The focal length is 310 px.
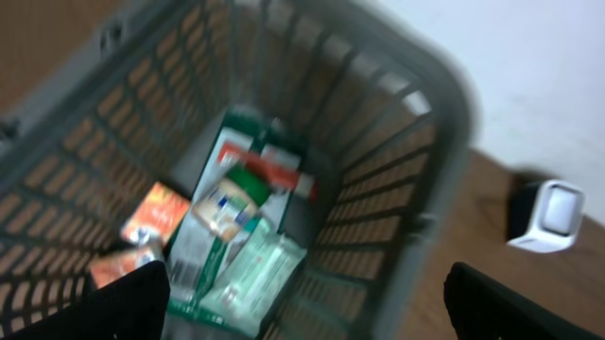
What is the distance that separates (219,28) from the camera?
13.78 inches

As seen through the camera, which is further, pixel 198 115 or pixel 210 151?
pixel 210 151

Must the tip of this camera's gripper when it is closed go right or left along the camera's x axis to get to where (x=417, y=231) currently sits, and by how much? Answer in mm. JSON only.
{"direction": "right", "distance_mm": 91}

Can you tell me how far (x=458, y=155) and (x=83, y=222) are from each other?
1.227 ft

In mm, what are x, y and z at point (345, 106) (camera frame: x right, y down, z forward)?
(53, -84, 399)

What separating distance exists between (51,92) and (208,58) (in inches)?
7.16

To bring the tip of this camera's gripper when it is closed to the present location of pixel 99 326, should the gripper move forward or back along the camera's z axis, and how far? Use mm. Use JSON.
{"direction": "back", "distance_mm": 26}

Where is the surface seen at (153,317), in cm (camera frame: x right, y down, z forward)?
(-4.6, 4.5, 9.2)

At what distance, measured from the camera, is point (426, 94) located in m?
0.314

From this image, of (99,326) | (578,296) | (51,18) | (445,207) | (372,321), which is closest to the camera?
(99,326)

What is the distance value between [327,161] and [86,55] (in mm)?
352

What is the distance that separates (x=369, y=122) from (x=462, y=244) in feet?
1.079

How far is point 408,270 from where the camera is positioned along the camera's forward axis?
9.34 inches

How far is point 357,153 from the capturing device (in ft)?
1.479

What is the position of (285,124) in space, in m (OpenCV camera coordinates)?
(-0.031, -0.076, 0.502)

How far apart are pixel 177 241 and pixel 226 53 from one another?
261 millimetres

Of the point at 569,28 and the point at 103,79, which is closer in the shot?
the point at 103,79

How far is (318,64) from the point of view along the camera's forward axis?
1.203 feet

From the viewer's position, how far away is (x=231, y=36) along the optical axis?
0.380m

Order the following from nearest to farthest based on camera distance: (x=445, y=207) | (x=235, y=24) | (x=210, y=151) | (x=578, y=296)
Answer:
(x=445, y=207), (x=235, y=24), (x=210, y=151), (x=578, y=296)

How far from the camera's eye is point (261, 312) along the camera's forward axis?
15.96 inches

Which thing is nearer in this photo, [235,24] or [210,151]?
[235,24]

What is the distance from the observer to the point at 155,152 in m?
0.376

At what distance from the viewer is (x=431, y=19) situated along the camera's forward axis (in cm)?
44.7

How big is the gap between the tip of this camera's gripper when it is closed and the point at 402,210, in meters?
0.212

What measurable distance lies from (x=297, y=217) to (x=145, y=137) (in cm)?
23.7

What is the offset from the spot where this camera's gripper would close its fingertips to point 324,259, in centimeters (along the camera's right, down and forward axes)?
(2.6, 7.8, 29.0)
